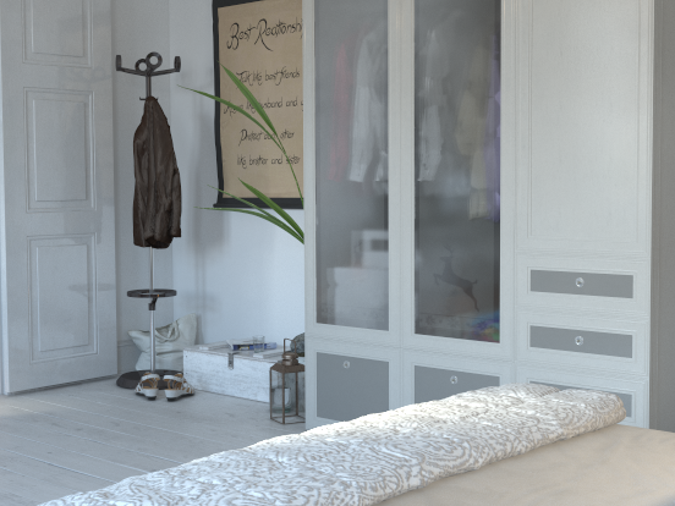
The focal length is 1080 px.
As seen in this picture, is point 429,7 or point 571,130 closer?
point 571,130

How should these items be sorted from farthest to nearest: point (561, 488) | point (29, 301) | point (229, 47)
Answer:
point (229, 47), point (29, 301), point (561, 488)

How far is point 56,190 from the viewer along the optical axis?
5.26 m

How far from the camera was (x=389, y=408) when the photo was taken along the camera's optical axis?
4.15m

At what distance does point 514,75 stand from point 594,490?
2280 mm

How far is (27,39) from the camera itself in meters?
5.11

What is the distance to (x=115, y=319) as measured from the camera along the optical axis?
559 cm

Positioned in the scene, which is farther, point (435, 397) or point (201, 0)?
point (201, 0)

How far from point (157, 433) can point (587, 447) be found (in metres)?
2.72

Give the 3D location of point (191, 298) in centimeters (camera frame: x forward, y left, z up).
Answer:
(591, 80, -25)

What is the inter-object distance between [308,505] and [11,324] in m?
3.95

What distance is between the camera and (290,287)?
5.44m

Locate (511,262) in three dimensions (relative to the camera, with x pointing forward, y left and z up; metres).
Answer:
(3.78, -0.59, -0.03)

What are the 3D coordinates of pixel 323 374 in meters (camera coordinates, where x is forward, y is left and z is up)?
(4.36, 0.06, -0.49)

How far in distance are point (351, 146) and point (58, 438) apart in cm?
308

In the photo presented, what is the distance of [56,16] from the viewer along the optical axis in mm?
5225

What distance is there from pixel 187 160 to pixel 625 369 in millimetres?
3026

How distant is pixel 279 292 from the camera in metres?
5.49

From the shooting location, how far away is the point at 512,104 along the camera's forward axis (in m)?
3.74

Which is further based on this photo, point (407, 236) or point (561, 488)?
point (407, 236)

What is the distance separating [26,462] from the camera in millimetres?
3923

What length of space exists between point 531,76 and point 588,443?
76.2 inches

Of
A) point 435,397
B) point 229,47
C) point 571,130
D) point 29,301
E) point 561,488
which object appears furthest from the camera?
point 229,47
